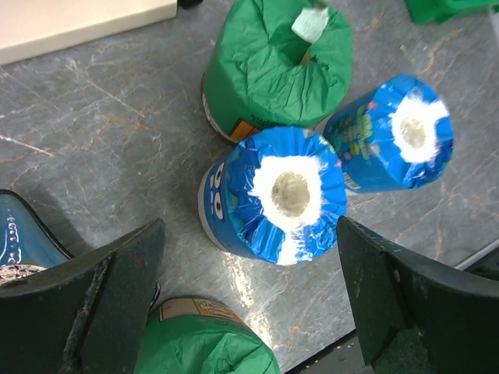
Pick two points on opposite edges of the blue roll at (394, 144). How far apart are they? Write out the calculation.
Physical span ~ 10.0 cm
Opposite edges: (371, 92), (415, 188)
Span in pixels = sqrt((415 - 371)**2 + (188 - 92)**2) = 106 px
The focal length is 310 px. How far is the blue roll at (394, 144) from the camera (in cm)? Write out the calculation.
Depth = focal length * physical span / span in pixels = 310 * 10.0 / 106 = 29.2 cm
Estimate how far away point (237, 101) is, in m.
0.23
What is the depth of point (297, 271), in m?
0.35
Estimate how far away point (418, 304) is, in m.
0.08
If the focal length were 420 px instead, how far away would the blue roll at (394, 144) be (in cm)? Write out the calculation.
Depth = focal length * physical span / span in pixels = 420 * 10.0 / 106 = 39.6 cm
